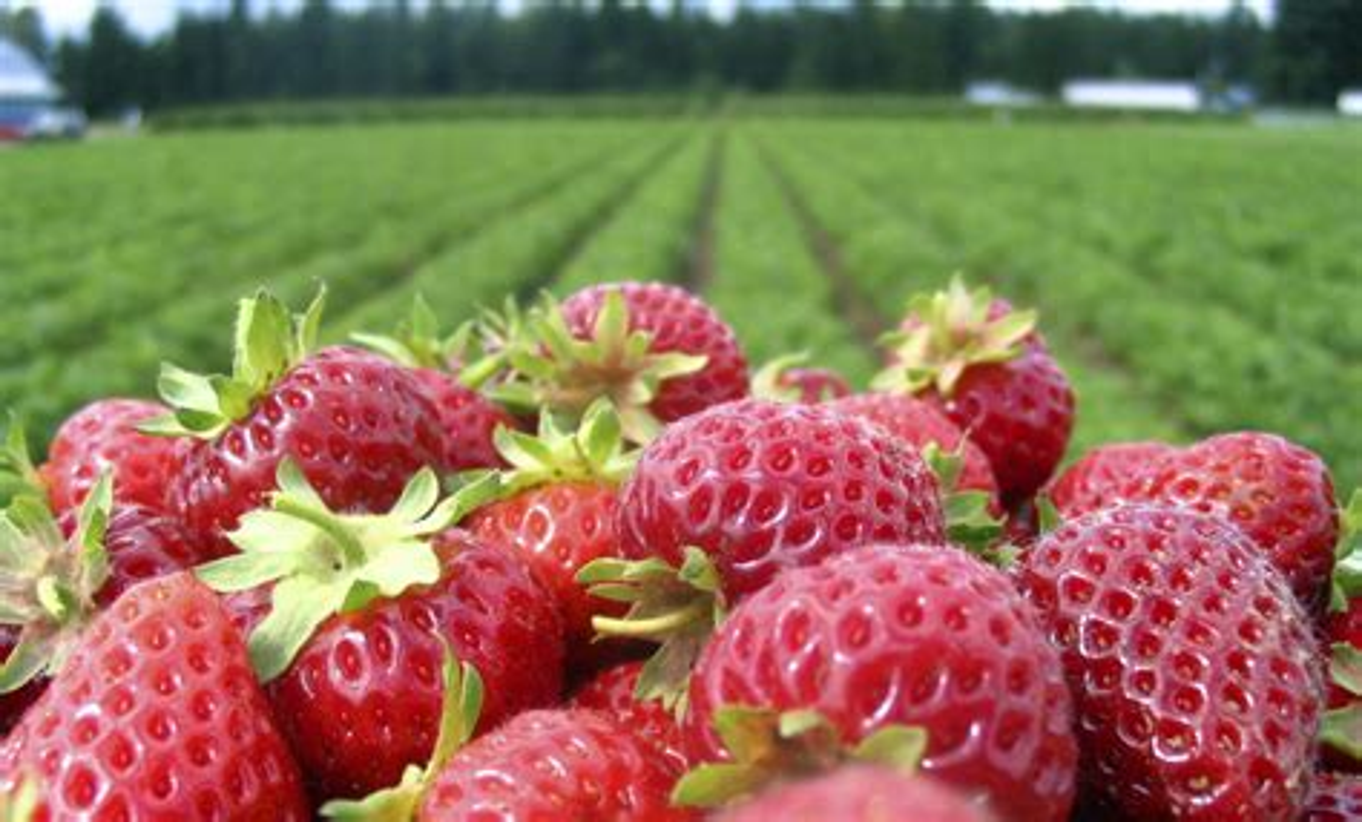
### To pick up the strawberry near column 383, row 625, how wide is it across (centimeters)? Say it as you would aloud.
Four centimetres.

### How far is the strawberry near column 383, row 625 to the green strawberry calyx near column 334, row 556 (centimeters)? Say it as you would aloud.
One centimetre.

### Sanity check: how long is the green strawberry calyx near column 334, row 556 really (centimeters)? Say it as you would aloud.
Three centimetres.

